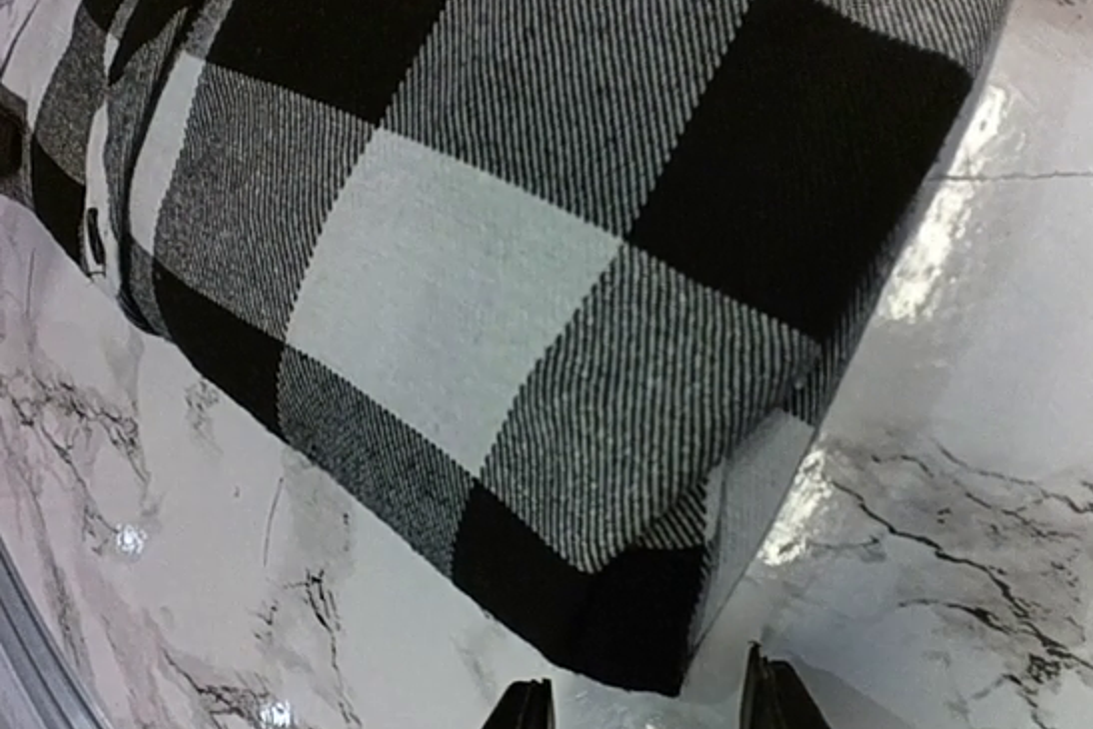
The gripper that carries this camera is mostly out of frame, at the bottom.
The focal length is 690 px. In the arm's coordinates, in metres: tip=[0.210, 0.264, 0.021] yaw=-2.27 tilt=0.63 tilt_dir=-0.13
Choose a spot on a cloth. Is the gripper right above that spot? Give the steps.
Cloth: pixel (512, 188)
Going straight down, the gripper lands at: (648, 692)
Error right in the picture ≈ -0.011 m
Error up in the picture ≈ 0.075 m
Picture right, in the arm's axes = (cos(yaw), sin(yaw)) = (cos(-2.27), sin(-2.27)) = (-0.644, -0.765)
Picture up, in the arm's axes = (-sin(yaw), cos(yaw)) = (0.765, -0.644)
Move = error right * picture right + error up * picture up = -0.011 * (-0.644, -0.765) + 0.075 * (0.765, -0.644) = (0.064, -0.040) m
Target = tip + move = (0.210, 0.264) + (0.064, -0.040) = (0.274, 0.224) m
Length of the move = sqrt(0.064^2 + (-0.040)^2) = 0.075 m
Lined up (within 0.02 m)? 0.075 >= 0.02, so no
